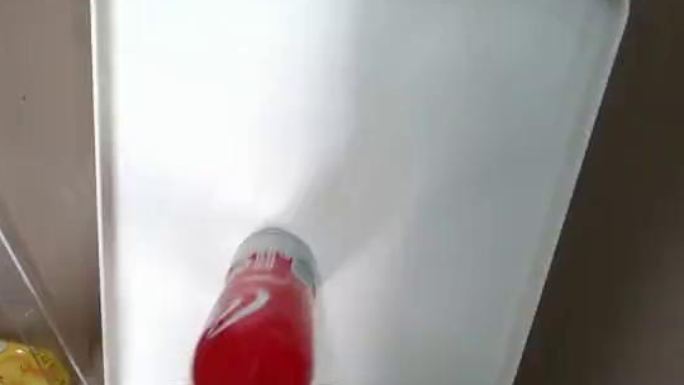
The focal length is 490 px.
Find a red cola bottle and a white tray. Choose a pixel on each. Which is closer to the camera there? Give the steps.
Red cola bottle: pixel (255, 348), depth ≈ 17.2 cm
White tray: pixel (443, 133), depth ≈ 26.8 cm
Compare the depths: 17.2 < 26.8
Answer: red cola bottle
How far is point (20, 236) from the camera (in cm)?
31.7
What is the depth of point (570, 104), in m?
0.26
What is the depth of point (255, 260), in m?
0.25
